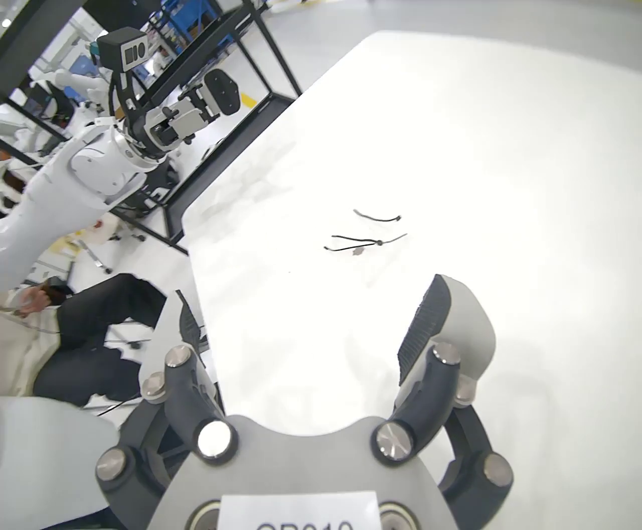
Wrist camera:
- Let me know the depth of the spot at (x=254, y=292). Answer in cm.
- 34.0 cm
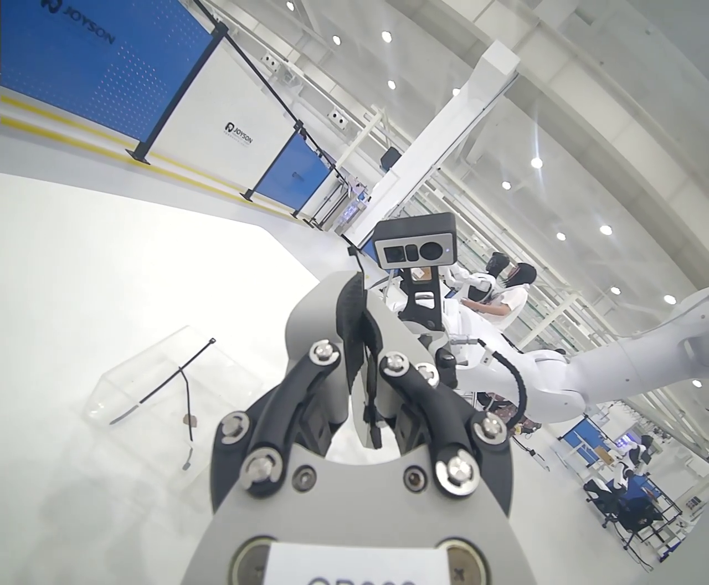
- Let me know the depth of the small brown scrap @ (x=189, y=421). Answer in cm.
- 22.0 cm
